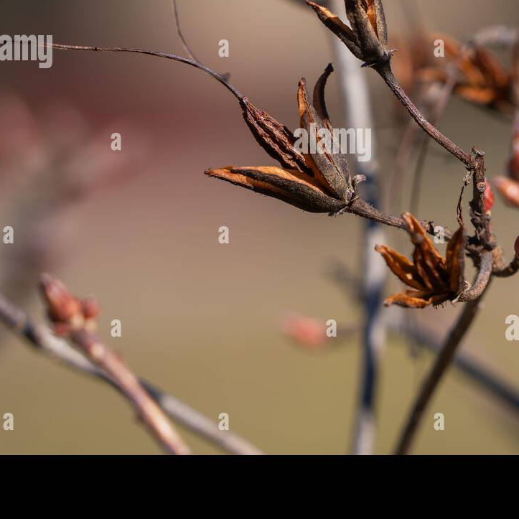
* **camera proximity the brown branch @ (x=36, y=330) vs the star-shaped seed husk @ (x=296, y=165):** the star-shaped seed husk
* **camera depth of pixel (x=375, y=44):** 16.1 cm
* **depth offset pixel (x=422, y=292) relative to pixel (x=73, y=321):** -3.1 cm
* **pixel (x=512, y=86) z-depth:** 22.9 cm
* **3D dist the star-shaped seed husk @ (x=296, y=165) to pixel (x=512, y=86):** 7.3 cm
